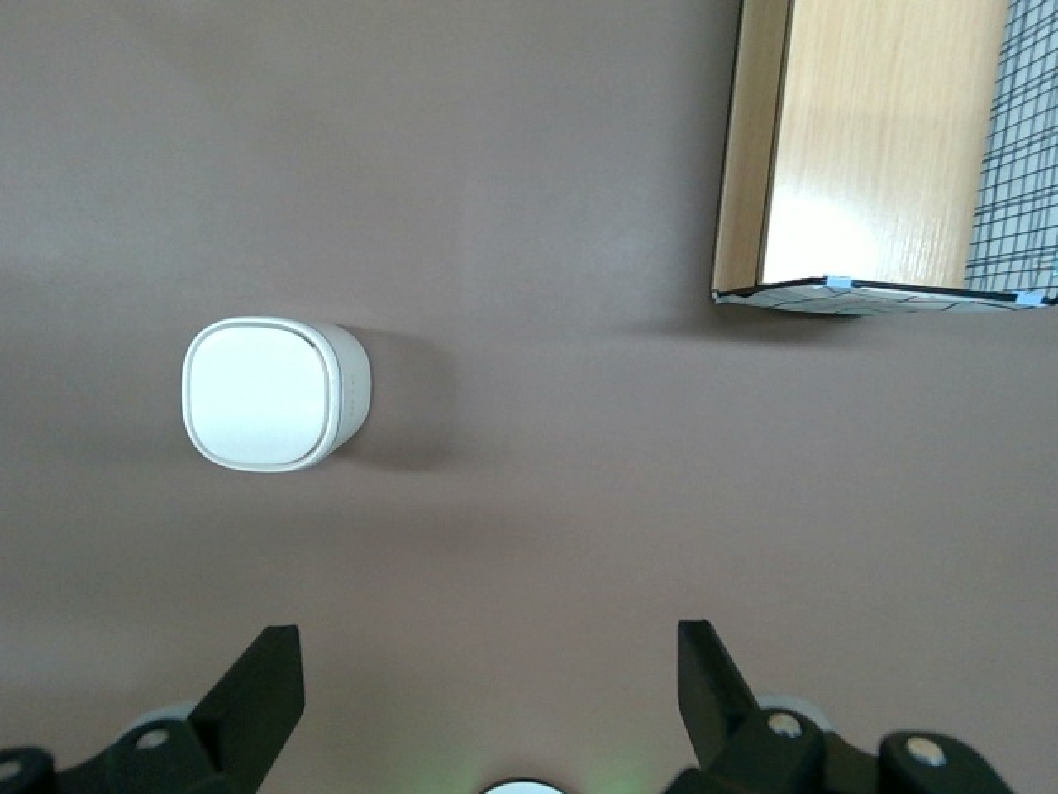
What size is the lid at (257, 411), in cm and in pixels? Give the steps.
Physical size ≈ 12.1 cm
Opposite edges: (257, 323), (257, 468)
Size in pixels = 468 - 323 = 145 px
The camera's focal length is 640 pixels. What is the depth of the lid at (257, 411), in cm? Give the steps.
Depth = focal length * physical size / size in pixels = 640 * 12.1 / 145 = 53.4 cm
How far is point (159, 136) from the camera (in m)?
0.632
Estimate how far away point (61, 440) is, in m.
0.669
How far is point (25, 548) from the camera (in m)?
0.682
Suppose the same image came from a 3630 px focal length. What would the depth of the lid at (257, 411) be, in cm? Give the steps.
Depth = focal length * physical size / size in pixels = 3630 * 12.1 / 145 = 302.9 cm
